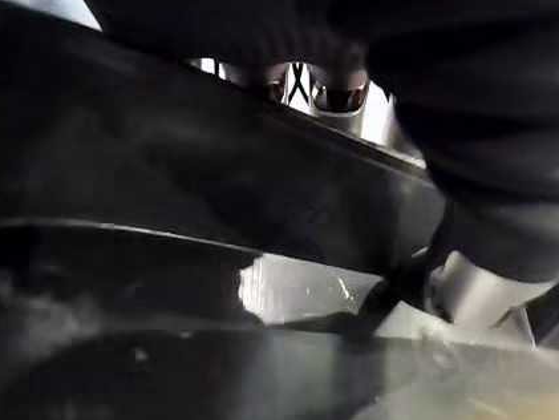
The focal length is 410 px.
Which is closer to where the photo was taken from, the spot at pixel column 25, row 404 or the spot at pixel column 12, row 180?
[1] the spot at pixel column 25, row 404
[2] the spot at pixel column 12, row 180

1

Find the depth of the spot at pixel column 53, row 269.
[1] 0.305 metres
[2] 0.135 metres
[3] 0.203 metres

2

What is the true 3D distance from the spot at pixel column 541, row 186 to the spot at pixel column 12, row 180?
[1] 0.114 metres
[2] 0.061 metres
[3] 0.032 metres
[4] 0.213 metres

1

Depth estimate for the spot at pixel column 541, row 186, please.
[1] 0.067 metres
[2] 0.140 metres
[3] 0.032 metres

1

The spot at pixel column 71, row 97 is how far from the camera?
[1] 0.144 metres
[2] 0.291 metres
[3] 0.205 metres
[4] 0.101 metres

4

